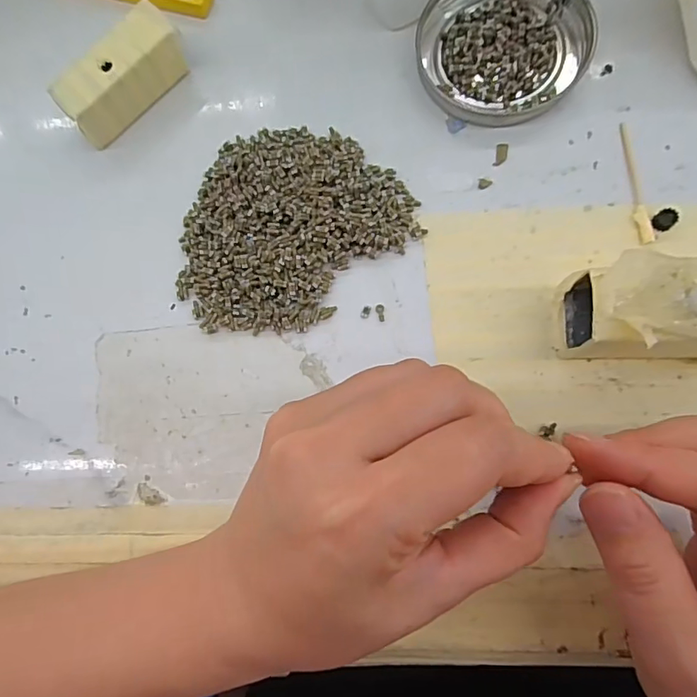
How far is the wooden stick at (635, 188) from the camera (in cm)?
22.4
